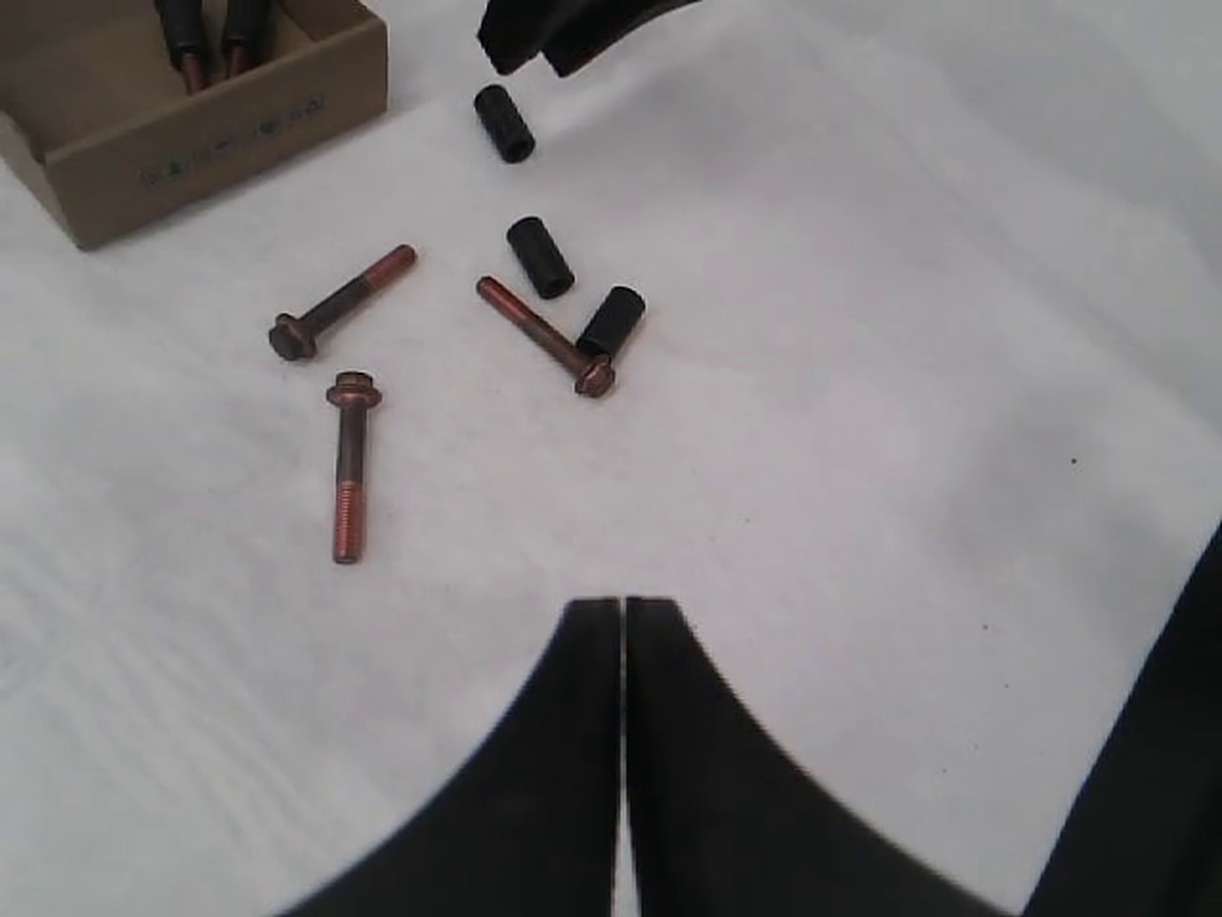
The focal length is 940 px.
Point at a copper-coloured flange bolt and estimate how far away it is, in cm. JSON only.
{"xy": [294, 335], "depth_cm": 37.6}
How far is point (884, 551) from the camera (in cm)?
40.2
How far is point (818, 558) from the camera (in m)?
0.394
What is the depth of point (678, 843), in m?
0.068
